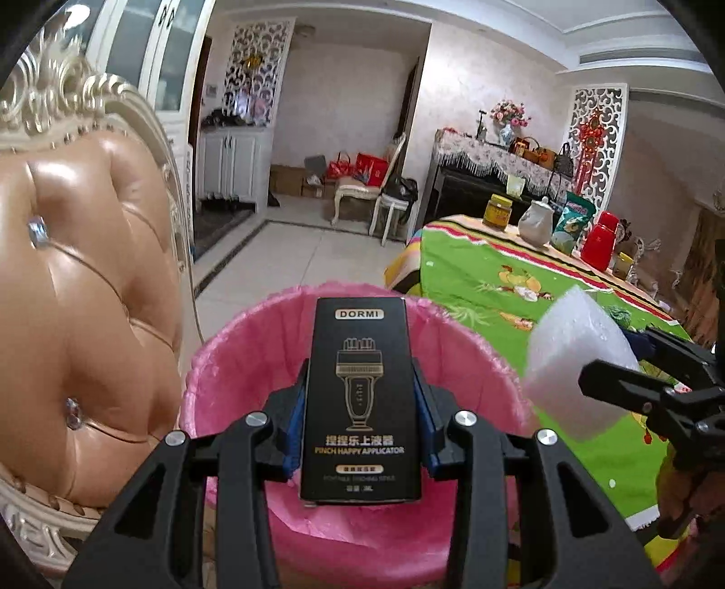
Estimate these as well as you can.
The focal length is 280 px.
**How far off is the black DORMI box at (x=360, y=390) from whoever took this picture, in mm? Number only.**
94

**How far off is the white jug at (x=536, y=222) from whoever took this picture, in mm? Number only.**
763

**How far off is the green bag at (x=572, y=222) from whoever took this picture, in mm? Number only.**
797

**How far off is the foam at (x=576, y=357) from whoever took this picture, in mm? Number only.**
102

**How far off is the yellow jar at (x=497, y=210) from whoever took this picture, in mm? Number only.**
816

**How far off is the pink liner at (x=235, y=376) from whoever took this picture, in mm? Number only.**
196

